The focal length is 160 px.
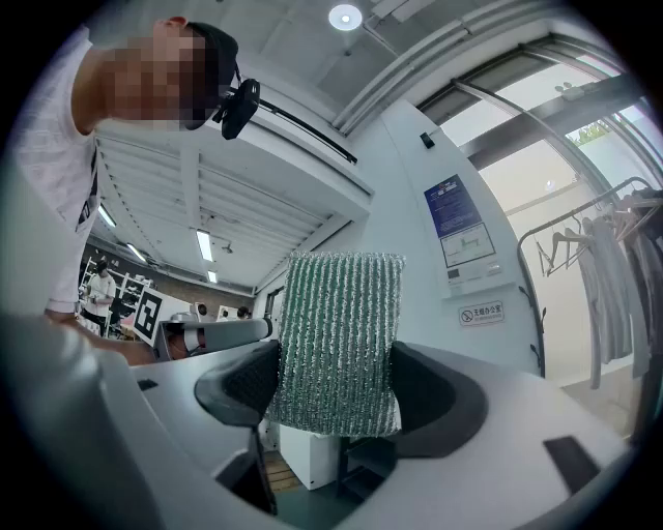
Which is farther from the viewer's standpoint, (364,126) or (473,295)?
(364,126)

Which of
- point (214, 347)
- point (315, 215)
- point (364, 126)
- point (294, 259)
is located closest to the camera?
point (294, 259)

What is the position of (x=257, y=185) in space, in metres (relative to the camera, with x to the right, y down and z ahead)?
(-0.917, -0.955, 1.661)

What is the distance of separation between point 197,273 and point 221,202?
159.63 inches

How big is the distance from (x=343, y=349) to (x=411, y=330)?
108.0 centimetres

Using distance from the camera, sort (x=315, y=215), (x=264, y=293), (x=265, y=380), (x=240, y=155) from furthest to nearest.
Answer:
1. (x=264, y=293)
2. (x=315, y=215)
3. (x=240, y=155)
4. (x=265, y=380)

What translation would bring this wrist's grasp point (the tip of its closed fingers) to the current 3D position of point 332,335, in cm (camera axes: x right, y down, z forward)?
(0.6, -1.2, -2.1)

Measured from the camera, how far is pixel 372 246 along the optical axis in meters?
1.501

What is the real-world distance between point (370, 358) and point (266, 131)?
1766 mm

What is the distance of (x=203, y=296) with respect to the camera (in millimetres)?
4387

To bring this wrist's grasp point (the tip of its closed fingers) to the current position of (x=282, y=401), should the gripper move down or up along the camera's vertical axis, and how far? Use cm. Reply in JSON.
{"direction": "down", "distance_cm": 2.9}

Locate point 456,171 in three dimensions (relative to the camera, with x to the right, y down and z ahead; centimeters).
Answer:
(93.9, -71.5, 90.4)

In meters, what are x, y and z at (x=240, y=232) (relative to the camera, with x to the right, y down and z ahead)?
(-1.650, -0.578, 2.521)

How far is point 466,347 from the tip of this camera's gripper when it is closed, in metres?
0.988

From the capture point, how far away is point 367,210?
1.648 metres

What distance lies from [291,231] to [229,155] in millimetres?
1501

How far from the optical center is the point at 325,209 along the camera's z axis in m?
2.055

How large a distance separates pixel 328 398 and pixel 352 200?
5.433 feet

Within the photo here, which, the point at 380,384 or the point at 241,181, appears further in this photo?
the point at 241,181

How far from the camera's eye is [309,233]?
2544 mm

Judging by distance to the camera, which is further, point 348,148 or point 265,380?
point 348,148

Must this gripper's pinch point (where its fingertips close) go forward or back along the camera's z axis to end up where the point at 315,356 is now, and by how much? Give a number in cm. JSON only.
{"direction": "back", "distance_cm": 2.3}

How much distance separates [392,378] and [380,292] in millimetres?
52

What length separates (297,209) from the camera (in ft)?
6.782

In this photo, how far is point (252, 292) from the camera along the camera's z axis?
543.0 centimetres

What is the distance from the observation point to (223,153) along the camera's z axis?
111.3cm

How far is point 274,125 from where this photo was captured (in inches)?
42.32
